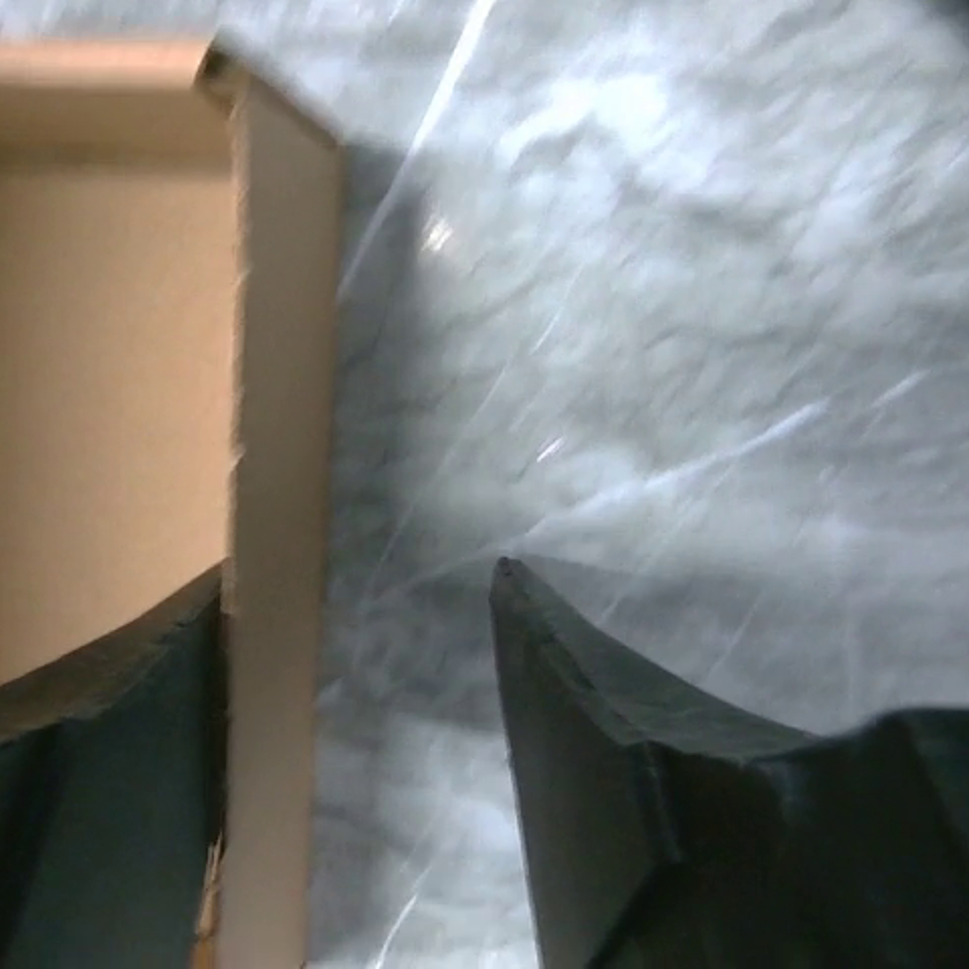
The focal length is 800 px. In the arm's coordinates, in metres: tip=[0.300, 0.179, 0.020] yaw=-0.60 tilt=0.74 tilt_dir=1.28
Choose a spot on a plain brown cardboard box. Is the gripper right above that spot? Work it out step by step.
Plain brown cardboard box: pixel (35, 277)
Going straight down, the gripper lands at: (386, 564)
Offset right in the picture ≈ -0.076 m
Offset up in the picture ≈ 0.057 m
Picture right, in the arm's axes = (cos(yaw), sin(yaw)) = (cos(-0.60), sin(-0.60)) = (0.825, -0.565)
Picture up, in the arm's axes = (-sin(yaw), cos(yaw)) = (0.565, 0.825)
Move = offset right × picture right + offset up × picture up = -0.076 × (0.825, -0.565) + 0.057 × (0.565, 0.825) = (-0.030, 0.090) m
New position = tip + move = (0.300, 0.179) + (-0.030, 0.090) = (0.270, 0.269) m
Distance to move = √((-0.030)² + 0.090²) = 0.095 m
Lined up (within 0.02 m)? 0.095 ≥ 0.02, so no
